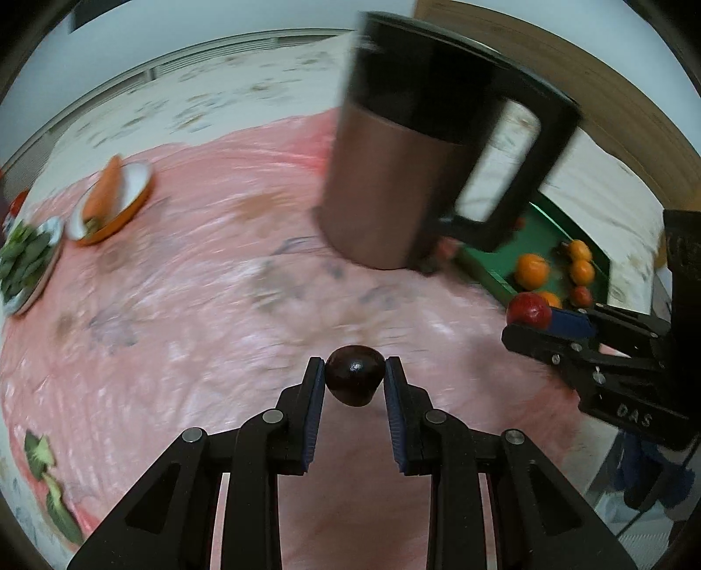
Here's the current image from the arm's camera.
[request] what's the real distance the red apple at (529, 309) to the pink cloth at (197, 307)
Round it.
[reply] About 26 cm
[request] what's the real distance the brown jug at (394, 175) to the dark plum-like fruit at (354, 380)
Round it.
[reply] About 15 cm
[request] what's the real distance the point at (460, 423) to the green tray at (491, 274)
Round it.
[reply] About 22 cm
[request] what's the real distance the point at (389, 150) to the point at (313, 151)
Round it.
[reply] About 20 cm
